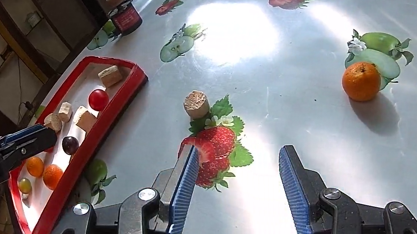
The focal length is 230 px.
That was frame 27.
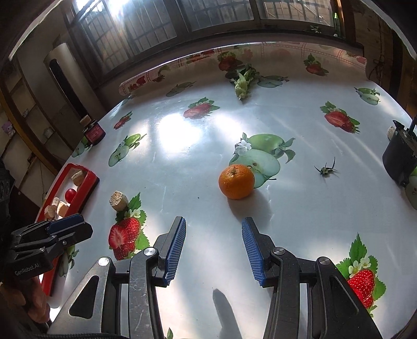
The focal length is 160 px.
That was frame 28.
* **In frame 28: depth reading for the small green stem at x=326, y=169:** 6.0 inches
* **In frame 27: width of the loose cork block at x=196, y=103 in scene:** 1.0 inches
